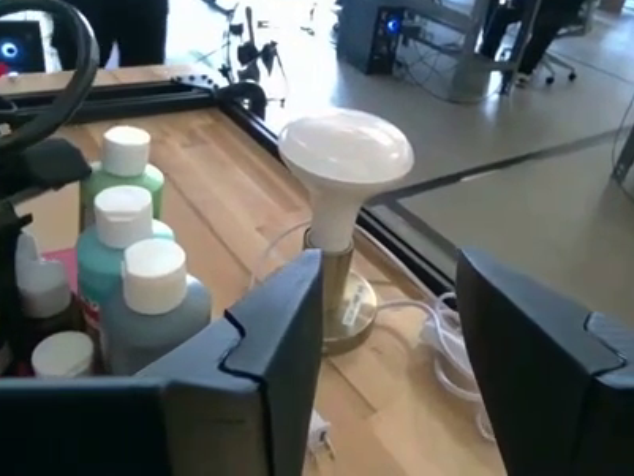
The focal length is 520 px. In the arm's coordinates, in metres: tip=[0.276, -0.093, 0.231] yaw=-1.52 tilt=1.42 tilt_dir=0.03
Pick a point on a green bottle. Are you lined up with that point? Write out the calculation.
Green bottle: pixel (125, 168)
Spot straight below the gripper: below the picture
Error right in the picture ≈ -0.131 m
Error up in the picture ≈ 0.175 m
Picture right, in the arm's axes = (cos(yaw), sin(yaw)) = (cos(-1.52), sin(-1.52)) = (0.051, -0.999)
Picture up, in the arm's axes = (-sin(yaw), cos(yaw)) = (0.999, 0.051)
Move = error right × picture right + error up × picture up = -0.131 × (0.051, -0.999) + 0.175 × (0.999, 0.051) = (0.168, 0.140) m
Goal = tip + move = (0.276, -0.093) + (0.168, 0.140) = (0.444, 0.047) m
Distance to move = √(0.168² + 0.140²) = 0.219 m
Lined up (within 0.02 m)? 0.219 ≥ 0.02, so no
